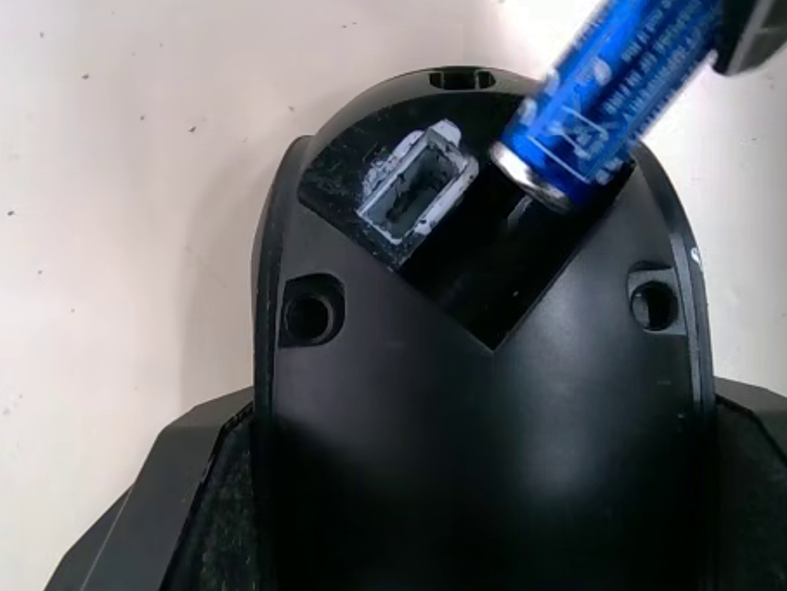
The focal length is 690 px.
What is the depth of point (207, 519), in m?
0.066
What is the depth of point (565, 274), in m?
0.081
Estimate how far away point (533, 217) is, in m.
0.081
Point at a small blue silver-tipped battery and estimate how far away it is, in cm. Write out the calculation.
Pixel: (567, 139)
Edge pixels: (587, 24), (675, 92)
Size in the image = sqrt((675 - 587)^2 + (92 - 24)^2) = 111 px
Physical size ≈ 1.3 cm
Distance = focal length * physical size / size in the image = 690 * 1.3 / 111 = 8.1 cm
